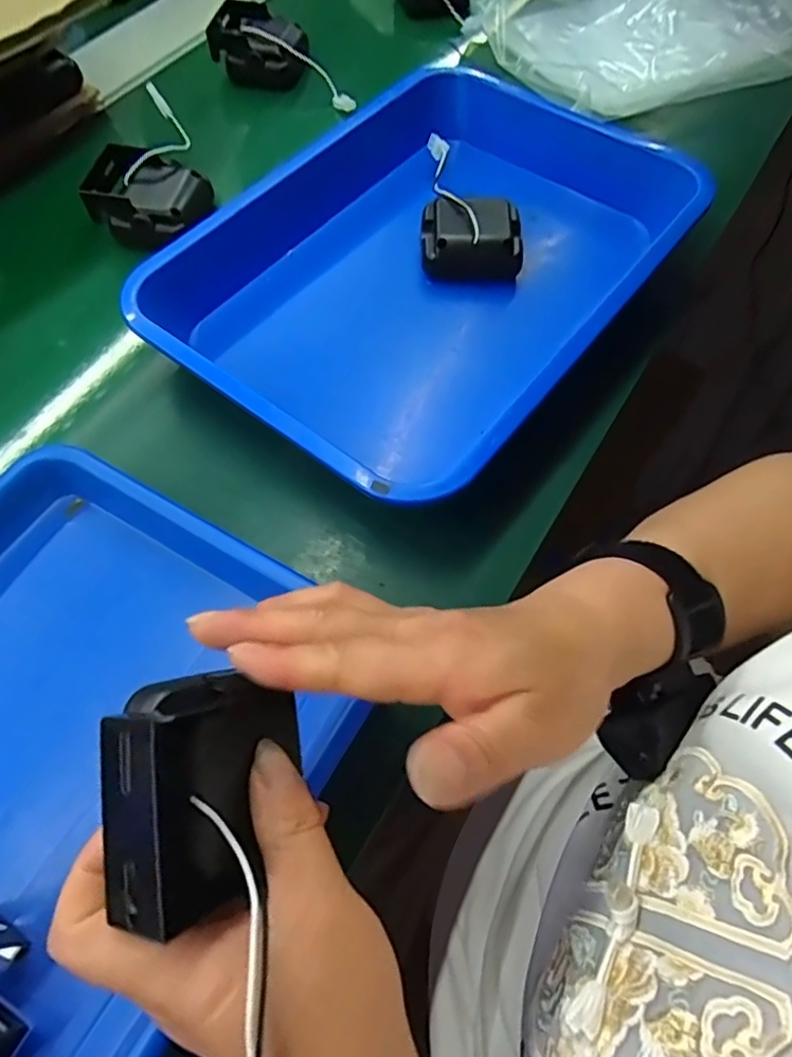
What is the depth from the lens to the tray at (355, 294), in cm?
41.9
